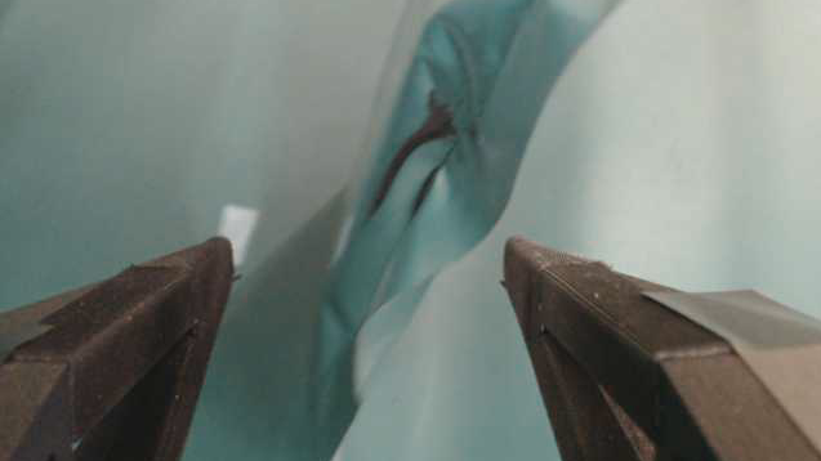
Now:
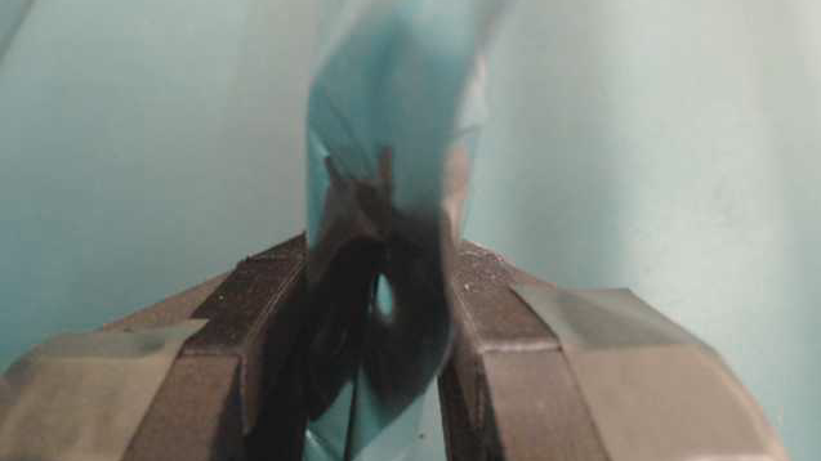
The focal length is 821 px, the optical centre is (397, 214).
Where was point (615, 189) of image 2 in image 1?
[580, 210]
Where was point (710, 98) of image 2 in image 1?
[665, 148]
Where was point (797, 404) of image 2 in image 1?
hidden
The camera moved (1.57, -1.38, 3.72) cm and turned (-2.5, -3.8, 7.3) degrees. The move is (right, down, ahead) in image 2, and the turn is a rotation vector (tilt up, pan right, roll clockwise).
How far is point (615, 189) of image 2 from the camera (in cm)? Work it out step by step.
Same point in image 1: (580, 210)
Lens distortion: small
Corrected for the turn = (580, 210) rotated by (2.5, 3.8, -7.3) degrees = (634, 147)
Parallax in y = 147 - 189 = -42 px
Pixels from centre = 147 - 214 = -67 px
Depth = (focal length × move down - pixels from centre × move ahead) / parallax = (821 × (-1.38) - (-67) × 3.72) / (-42) = (-1132.98 - (-249.24)) / (-42) = -883.74 / (-42) = 21.0 cm
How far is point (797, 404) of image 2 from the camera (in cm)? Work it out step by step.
Same point in image 1: hidden, so can't triangulate
Depth by eye ≈ 17.8 cm
